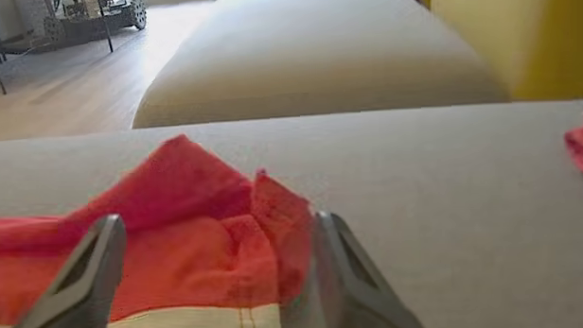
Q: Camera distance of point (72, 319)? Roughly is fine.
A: 74 millimetres.
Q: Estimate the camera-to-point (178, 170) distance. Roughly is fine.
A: 239 millimetres.
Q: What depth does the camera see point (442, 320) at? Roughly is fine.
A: 245 millimetres.
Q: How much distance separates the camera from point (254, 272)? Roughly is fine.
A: 215 millimetres.
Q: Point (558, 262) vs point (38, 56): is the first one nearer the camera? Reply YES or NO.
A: YES.
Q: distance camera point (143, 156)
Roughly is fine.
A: 443 millimetres.
